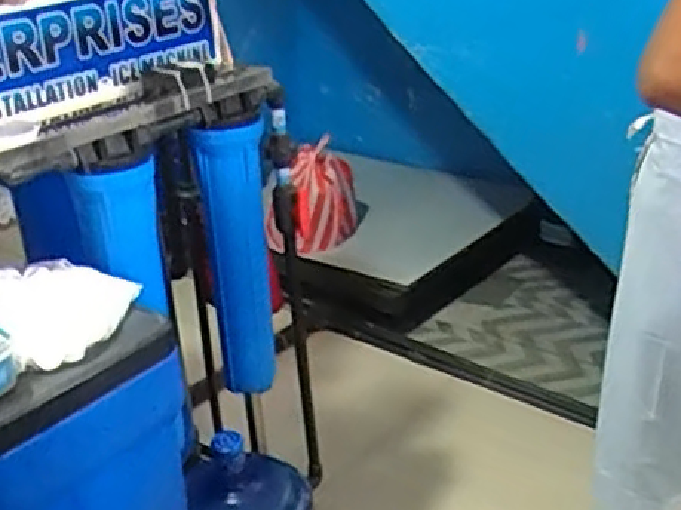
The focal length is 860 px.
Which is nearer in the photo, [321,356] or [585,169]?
[585,169]

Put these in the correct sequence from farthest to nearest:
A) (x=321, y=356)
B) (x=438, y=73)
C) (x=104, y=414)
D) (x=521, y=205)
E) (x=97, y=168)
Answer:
1. (x=521, y=205)
2. (x=321, y=356)
3. (x=438, y=73)
4. (x=97, y=168)
5. (x=104, y=414)

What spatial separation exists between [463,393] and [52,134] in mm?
1388

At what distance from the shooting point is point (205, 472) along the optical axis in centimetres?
142.9

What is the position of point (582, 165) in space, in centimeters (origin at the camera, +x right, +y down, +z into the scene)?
(51.4, -19.1, 184.8)

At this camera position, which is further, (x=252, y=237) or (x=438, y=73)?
(x=438, y=73)

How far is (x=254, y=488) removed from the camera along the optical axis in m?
1.448

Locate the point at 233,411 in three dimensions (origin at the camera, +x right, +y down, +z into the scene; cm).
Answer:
(-21.9, 32.0, 176.6)

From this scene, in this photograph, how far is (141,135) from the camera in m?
1.234

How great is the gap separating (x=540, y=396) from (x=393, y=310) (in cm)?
47.5

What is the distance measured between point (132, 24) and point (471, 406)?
1.314 metres

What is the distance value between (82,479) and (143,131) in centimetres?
49.2

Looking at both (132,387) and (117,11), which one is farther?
(117,11)

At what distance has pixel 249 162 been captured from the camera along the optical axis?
142.0cm

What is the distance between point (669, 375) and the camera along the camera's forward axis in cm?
120.2

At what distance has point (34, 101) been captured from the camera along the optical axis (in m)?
1.190

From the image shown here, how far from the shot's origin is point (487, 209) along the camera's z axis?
290.2cm

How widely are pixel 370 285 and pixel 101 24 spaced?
1331 mm

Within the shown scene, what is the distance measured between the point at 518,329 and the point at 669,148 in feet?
4.788

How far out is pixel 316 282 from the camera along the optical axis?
246.4 cm

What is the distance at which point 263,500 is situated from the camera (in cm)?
143.5

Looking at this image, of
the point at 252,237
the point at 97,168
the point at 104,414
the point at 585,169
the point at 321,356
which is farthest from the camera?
the point at 321,356

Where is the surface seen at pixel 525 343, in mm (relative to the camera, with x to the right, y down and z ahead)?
(519, 247, 2430)
